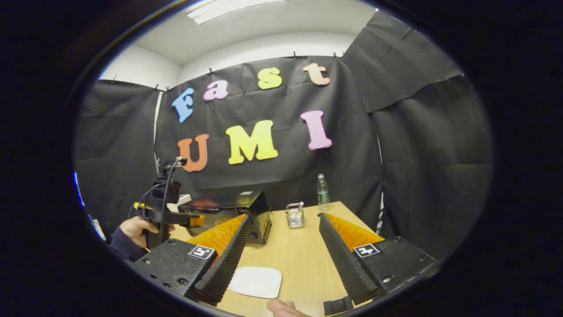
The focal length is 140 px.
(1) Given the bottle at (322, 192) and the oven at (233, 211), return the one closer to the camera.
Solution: The oven, it seems.
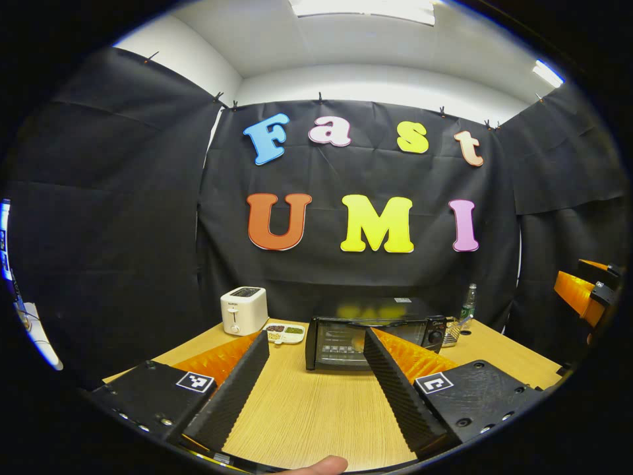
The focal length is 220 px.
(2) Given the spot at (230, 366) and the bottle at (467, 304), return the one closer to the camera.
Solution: The spot at (230, 366), it seems.
